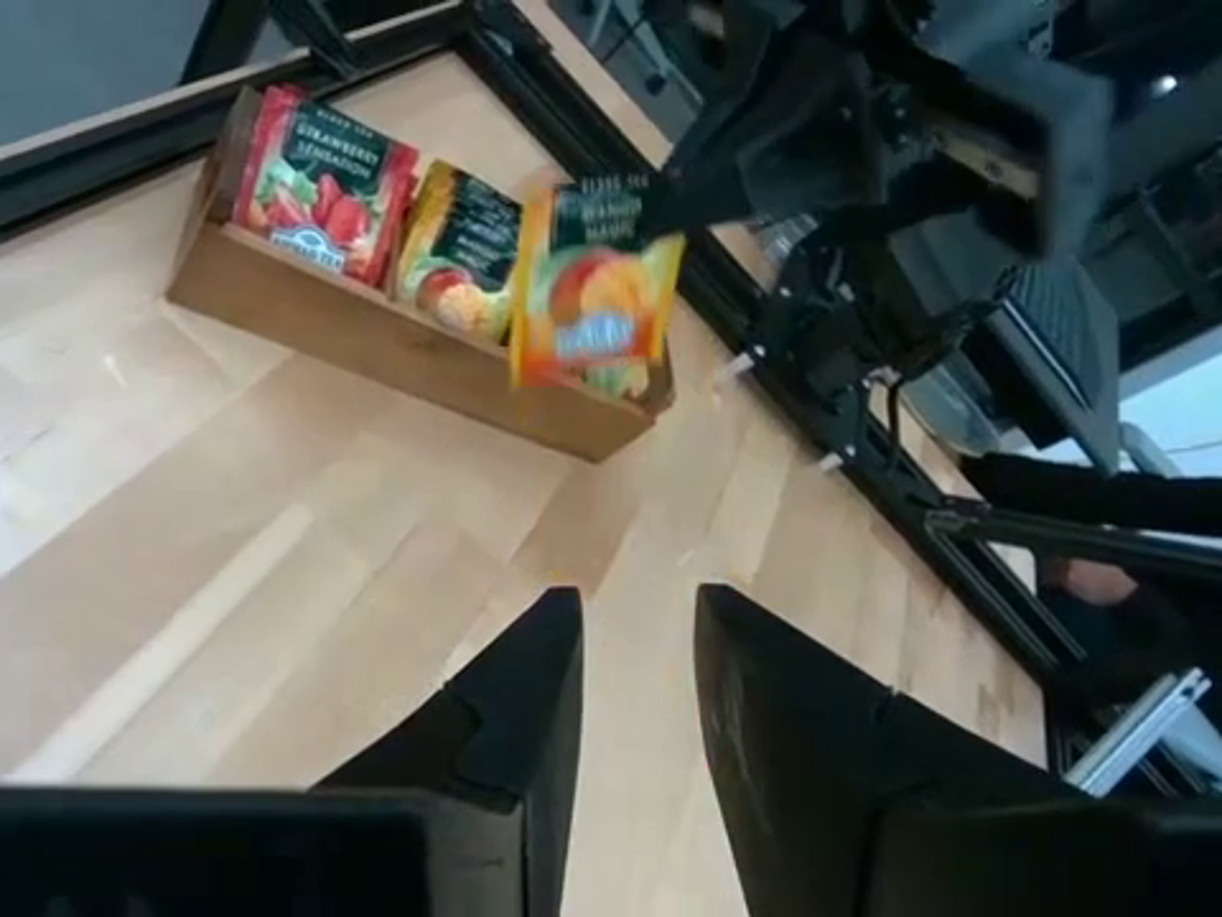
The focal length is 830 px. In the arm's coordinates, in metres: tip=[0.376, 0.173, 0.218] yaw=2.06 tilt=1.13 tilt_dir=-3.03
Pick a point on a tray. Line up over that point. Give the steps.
Tray: pixel (393, 345)
Where the gripper would land: (135, 872)
Gap right in the picture ≈ 0.042 m
Gap up in the picture ≈ 0.225 m
Picture right, in the arm's axes = (cos(yaw), sin(yaw)) = (cos(2.06), sin(2.06)) = (-0.470, 0.883)
Picture up, in the arm's axes = (-sin(yaw), cos(yaw)) = (-0.883, -0.470)
Move = gap right × picture right + gap up × picture up = 0.042 × (-0.470, 0.883) + 0.225 × (-0.883, -0.470) = (-0.218, -0.069) m
New position = tip + move = (0.376, 0.173) + (-0.218, -0.069) = (0.158, 0.104) m
Distance to move = √((-0.218)² + (-0.069)²) = 0.229 m
Lined up already (within 0.02 m)? 0.229 ≥ 0.02, so no
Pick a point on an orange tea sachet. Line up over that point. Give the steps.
Orange tea sachet: pixel (591, 301)
Where the gripper would land: (135, 872)
Gap right in the picture ≈ 0.072 m
Gap up in the picture ≈ 0.184 m
Picture right, in the arm's axes = (cos(yaw), sin(yaw)) = (cos(2.06), sin(2.06)) = (-0.470, 0.883)
Picture up, in the arm's axes = (-sin(yaw), cos(yaw)) = (-0.883, -0.470)
Move = gap right × picture right + gap up × picture up = 0.072 × (-0.470, 0.883) + 0.184 × (-0.883, -0.470) = (-0.196, -0.023) m
New position = tip + move = (0.376, 0.173) + (-0.196, -0.023) = (0.180, 0.150) m
Distance to move = √((-0.196)² + (-0.023)²) = 0.197 m
Lined up already (within 0.02 m)? 0.197 ≥ 0.02, so no
